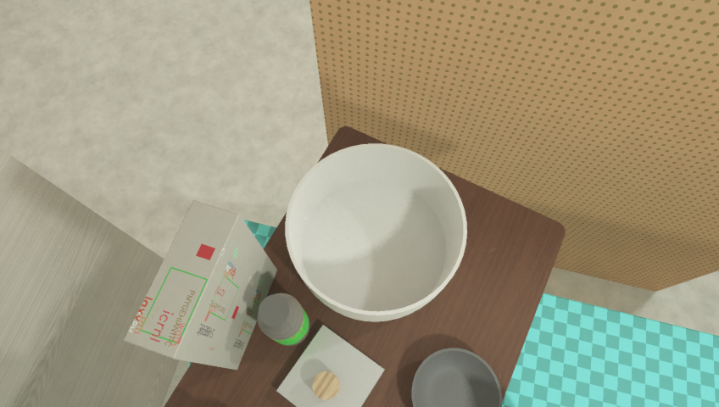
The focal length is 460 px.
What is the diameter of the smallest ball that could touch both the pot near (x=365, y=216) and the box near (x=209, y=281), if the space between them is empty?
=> 25 mm
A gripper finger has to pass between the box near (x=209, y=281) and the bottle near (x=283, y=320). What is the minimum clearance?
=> 17 mm
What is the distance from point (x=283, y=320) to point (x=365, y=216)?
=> 198 mm
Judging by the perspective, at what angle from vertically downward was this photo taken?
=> 22°
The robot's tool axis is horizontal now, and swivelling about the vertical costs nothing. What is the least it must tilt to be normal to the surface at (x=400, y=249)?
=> 90°
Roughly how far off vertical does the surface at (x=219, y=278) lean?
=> 0°
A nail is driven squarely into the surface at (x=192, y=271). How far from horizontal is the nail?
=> 90°
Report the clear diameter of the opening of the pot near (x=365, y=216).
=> 191 mm
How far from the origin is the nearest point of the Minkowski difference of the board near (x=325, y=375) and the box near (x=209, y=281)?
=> 53 mm
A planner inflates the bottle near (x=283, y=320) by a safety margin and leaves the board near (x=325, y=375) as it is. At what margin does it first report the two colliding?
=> 9 mm
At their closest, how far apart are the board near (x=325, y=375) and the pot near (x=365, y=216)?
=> 20 mm
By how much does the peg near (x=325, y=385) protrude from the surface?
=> 20 mm
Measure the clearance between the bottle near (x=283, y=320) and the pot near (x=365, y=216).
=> 18 mm
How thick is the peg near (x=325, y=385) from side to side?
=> 28 mm
